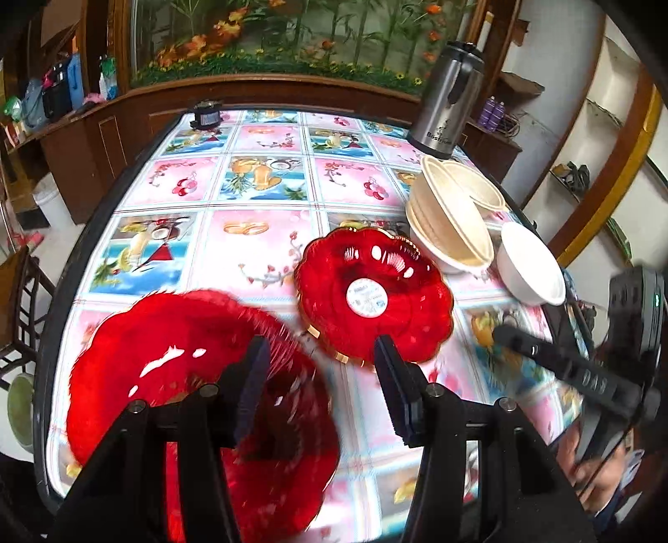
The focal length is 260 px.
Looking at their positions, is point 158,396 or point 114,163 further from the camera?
point 114,163

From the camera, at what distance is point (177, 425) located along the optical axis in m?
0.06

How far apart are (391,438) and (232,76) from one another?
1370 mm

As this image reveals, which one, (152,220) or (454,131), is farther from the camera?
(454,131)

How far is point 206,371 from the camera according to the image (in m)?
0.19

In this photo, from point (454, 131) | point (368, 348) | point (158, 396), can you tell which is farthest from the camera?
point (454, 131)

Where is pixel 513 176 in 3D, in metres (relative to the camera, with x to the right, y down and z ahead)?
(1.339, -0.673, 1.324)

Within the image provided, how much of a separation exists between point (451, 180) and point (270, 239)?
0.835 ft

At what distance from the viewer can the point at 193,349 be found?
199 mm

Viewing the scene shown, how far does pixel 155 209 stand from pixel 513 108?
200.7cm

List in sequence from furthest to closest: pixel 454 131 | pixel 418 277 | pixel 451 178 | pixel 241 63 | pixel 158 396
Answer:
pixel 241 63
pixel 454 131
pixel 451 178
pixel 418 277
pixel 158 396

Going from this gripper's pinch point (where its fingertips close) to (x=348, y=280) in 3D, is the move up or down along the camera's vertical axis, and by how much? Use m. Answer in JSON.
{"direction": "up", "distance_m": 0.028}

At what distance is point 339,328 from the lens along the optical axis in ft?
0.77

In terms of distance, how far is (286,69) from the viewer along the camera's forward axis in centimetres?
97.1

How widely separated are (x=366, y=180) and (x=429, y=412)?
0.39m

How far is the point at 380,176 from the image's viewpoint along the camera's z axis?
41.8 centimetres

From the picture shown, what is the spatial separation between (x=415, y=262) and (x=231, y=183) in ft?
0.89

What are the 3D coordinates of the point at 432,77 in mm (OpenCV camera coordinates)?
(258, -454, 424)

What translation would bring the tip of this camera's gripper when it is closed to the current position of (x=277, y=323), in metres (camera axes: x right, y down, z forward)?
(-0.032, 0.001, 0.053)

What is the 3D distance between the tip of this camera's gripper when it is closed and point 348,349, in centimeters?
8.3

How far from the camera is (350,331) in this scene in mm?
236

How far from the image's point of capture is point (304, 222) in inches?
12.39

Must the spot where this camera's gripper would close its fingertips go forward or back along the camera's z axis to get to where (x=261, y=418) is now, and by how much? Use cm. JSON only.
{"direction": "forward", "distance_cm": 4.3}

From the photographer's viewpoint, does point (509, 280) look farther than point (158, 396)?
Yes

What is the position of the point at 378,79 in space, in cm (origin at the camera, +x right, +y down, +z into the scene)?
(30.7, -103.0, 105.9)

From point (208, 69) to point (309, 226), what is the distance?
47.34 inches

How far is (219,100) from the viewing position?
0.98 metres
